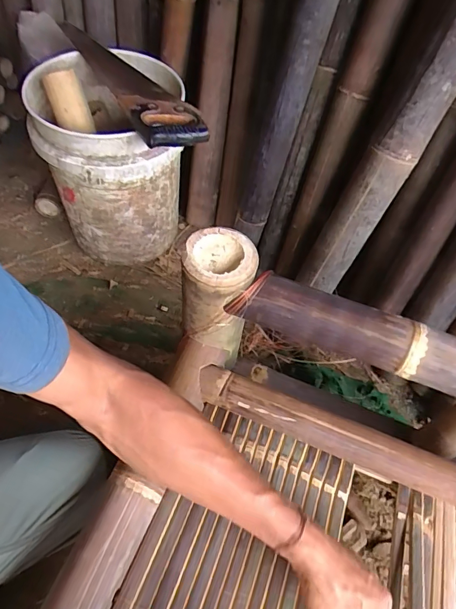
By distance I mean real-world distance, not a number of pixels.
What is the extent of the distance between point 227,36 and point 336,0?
0.281 meters

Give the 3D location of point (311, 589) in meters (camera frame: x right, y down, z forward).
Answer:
(0.072, 0.244, 0.360)

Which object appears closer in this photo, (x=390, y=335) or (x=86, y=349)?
(x=86, y=349)

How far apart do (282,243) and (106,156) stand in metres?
0.396

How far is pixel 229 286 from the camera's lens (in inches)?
16.96

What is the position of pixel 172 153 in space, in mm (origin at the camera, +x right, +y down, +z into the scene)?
(-106, -287, 801)

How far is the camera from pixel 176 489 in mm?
385

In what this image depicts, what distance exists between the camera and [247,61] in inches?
32.36

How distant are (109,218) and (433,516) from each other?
2.457ft

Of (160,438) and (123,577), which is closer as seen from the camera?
(160,438)

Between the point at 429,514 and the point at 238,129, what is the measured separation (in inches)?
30.37

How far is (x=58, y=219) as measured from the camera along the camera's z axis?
1062 mm

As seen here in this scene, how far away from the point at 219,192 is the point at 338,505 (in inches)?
29.75

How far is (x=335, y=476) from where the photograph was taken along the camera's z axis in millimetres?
496

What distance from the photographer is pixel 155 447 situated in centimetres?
37.1

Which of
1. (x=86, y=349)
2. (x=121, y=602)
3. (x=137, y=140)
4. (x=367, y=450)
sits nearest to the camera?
(x=86, y=349)

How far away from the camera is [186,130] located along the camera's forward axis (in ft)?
2.271

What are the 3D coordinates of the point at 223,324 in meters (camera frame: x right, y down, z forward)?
(-0.006, 0.024, 0.499)

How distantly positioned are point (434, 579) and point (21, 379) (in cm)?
45.7

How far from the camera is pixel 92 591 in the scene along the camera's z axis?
40.2 centimetres

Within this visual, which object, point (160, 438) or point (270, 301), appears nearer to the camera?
point (160, 438)

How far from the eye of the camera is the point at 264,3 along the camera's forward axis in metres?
0.726

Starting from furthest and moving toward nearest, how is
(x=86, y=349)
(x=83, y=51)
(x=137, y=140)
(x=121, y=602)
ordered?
(x=83, y=51)
(x=137, y=140)
(x=121, y=602)
(x=86, y=349)
